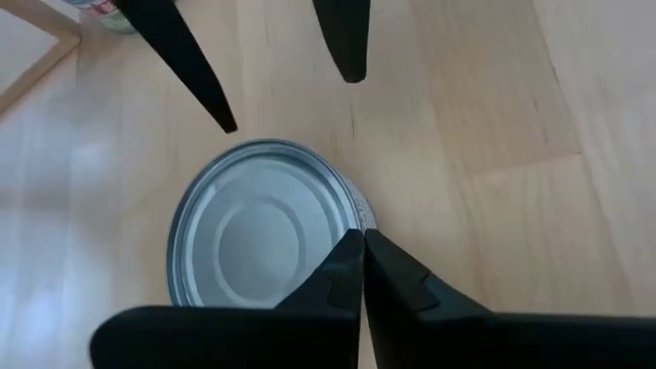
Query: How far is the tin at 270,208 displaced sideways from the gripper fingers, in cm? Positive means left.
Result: 3.4
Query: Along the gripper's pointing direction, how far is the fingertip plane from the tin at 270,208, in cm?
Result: 2.2
